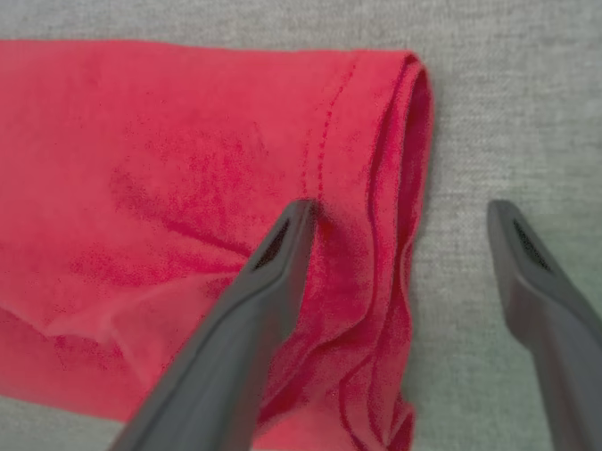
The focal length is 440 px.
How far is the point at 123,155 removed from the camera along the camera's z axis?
15.9 cm

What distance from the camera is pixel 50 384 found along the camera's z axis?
0.185m

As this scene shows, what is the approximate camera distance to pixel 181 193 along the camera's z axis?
0.149 metres

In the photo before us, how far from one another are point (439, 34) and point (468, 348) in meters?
0.084

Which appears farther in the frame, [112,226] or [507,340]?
[112,226]

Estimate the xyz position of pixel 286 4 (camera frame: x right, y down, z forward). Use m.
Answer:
(-0.005, -0.067, 0.132)

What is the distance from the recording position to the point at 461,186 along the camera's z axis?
4.30 inches

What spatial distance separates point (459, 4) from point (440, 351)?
9.4 cm

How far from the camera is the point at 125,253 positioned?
162mm

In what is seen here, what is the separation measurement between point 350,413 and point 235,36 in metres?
0.117

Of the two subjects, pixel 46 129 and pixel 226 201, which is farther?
pixel 46 129

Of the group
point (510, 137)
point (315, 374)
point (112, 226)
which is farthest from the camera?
point (112, 226)

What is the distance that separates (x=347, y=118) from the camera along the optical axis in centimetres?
11.4

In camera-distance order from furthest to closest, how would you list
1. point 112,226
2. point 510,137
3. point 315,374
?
point 112,226 → point 315,374 → point 510,137

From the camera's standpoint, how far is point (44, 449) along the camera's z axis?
19.6cm

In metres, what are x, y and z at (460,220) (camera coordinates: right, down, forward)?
(0.041, -0.001, 0.110)

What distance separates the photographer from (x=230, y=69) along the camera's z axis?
0.446 ft

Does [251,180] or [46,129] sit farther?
[46,129]

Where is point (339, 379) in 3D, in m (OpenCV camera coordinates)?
(0.011, 0.043, 0.127)

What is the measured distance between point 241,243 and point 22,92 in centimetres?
10.8

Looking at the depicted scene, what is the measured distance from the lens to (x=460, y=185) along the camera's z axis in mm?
109

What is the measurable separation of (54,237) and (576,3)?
7.27 inches

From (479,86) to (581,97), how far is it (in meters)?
0.025
